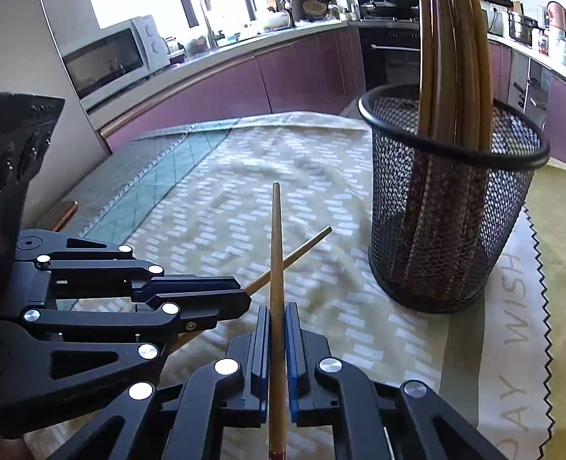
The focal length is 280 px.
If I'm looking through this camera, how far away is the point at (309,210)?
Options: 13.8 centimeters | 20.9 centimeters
20.9 centimeters

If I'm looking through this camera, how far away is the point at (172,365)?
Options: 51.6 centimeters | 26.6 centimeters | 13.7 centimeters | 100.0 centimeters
13.7 centimeters

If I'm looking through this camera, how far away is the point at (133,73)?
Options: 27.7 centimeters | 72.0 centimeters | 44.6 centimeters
72.0 centimeters

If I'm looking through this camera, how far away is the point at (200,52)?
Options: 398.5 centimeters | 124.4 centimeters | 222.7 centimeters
124.4 centimeters

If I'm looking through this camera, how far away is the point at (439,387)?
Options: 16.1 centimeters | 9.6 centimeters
9.6 centimeters

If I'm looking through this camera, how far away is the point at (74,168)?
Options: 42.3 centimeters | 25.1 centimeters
42.3 centimeters

